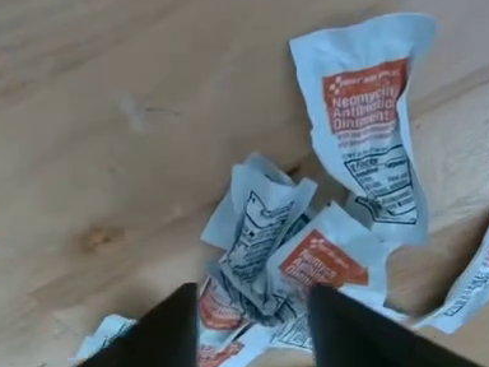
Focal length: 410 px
According to the wrist camera, the white packet seen at x=355, y=60 sits relative to the claw's center line at 58 mm up.
With the gripper as reference, the white packet seen at x=355, y=60 sits to the right.
